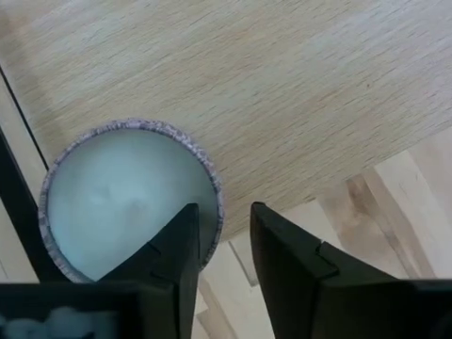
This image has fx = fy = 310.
Estimate the left/right move needed to align the gripper with the small speckled candle cup @ (128,203). Answer: left by 3.9cm
If the hand keeps moving straight where it points, how far until the fingertips are level with the small speckled candle cup @ (128,203)? Answer: 1.2cm
